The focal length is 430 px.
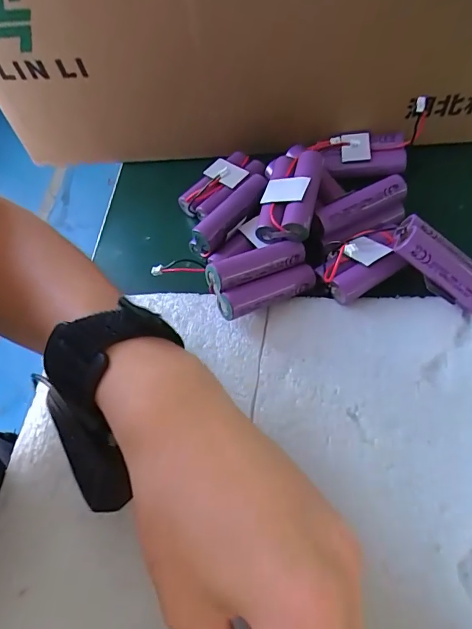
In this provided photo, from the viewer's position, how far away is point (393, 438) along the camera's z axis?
0.225m

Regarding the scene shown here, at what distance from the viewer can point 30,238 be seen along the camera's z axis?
0.246 meters

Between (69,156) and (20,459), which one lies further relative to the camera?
(69,156)

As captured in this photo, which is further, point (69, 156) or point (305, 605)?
point (69, 156)

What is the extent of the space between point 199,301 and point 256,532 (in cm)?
16.9

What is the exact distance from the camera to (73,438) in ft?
0.701

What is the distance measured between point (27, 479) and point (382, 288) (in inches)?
9.30

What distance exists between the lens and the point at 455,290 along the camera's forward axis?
0.246 meters

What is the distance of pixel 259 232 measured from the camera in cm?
27.9

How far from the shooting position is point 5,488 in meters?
0.237

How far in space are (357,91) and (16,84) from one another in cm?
25.6

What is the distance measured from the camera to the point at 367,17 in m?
0.231

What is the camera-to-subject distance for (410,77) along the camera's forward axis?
0.358m

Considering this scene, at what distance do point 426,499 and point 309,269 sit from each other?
0.147 metres

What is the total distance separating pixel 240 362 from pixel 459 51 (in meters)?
0.323

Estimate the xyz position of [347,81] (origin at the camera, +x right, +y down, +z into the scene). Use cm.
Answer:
(8.1, -17.0, 31.3)

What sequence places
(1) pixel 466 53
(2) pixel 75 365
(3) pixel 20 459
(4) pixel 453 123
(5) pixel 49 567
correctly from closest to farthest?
(2) pixel 75 365, (5) pixel 49 567, (3) pixel 20 459, (4) pixel 453 123, (1) pixel 466 53

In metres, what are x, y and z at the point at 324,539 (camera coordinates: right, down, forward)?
(0.029, 0.075, 0.143)

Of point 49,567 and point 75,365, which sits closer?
point 75,365

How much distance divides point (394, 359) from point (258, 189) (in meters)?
0.146

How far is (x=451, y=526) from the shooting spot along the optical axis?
7.97 inches

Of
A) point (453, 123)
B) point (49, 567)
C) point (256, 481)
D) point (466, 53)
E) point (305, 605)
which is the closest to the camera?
point (305, 605)

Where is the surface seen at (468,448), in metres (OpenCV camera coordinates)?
(0.116, 0.067, 0.215)
